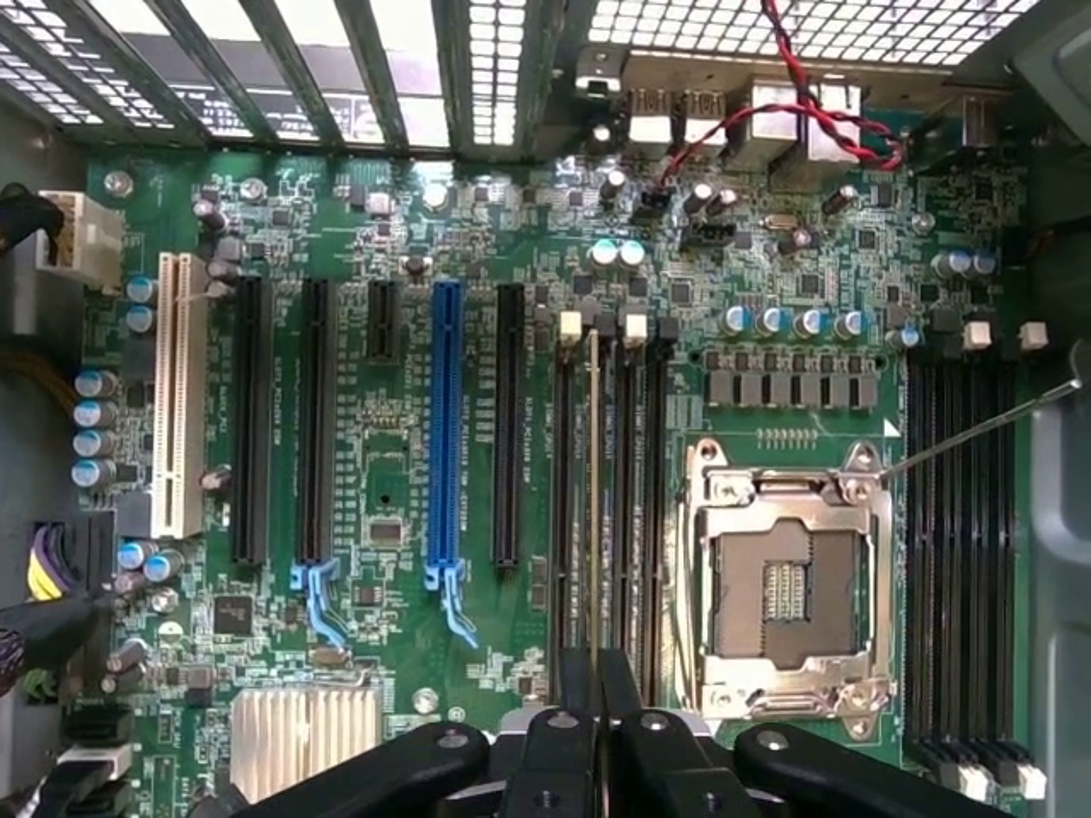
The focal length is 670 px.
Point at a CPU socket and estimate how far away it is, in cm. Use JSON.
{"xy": [785, 588], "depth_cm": 23.0}
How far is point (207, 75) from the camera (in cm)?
17.4
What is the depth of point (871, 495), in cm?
23.0
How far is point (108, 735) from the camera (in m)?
0.204
